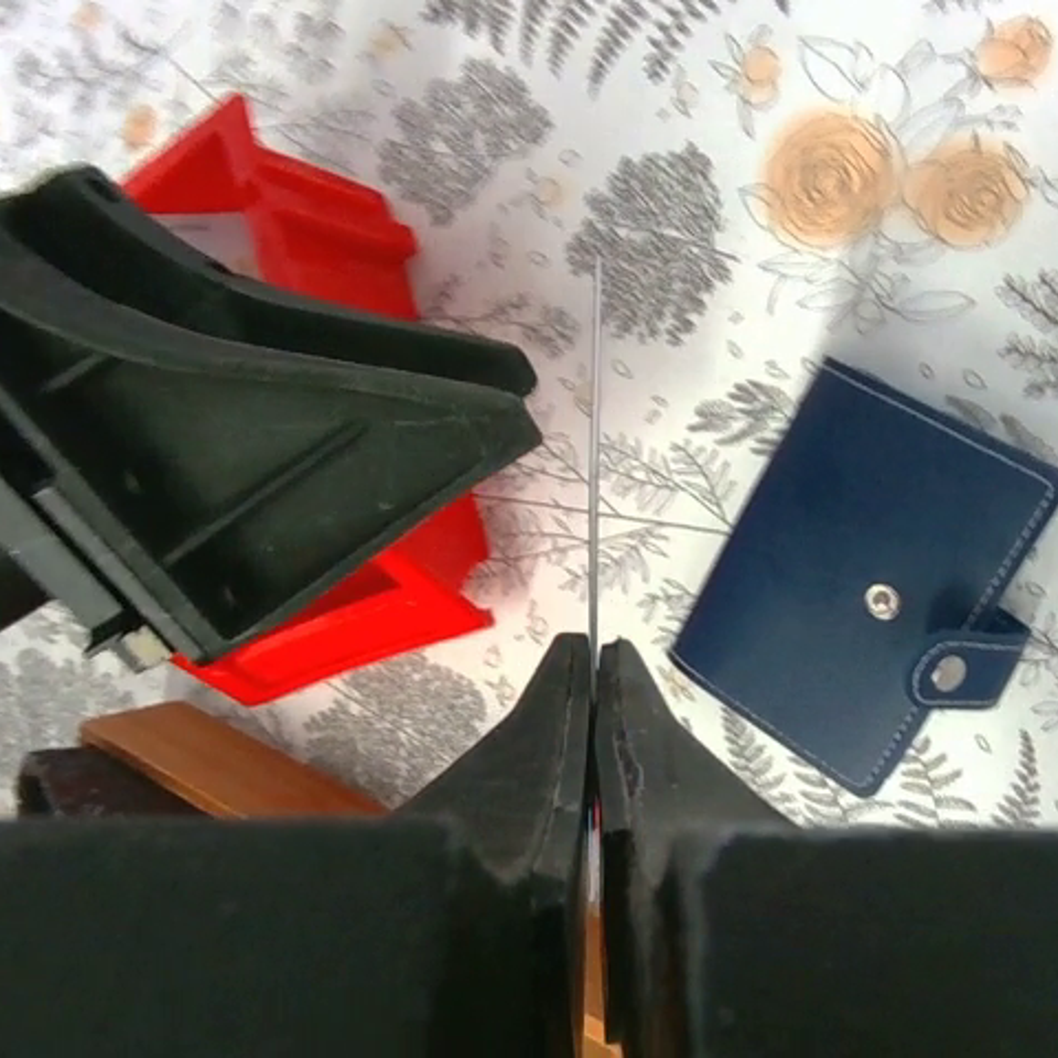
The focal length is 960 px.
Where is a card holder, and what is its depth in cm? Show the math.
Pixel: (849, 633)
Endpoints: (792, 751), (966, 424)
Size in pixels = √((966 − 792)² + (751 − 424)²) = 370 px
Physical size ≈ 10.3 cm
Distance from the camera = focal length × physical size / size in pixels = 960 × 10.3 / 370 = 26.7 cm
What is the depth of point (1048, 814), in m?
0.265
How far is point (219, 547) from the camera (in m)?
0.198
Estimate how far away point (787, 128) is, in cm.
28.9
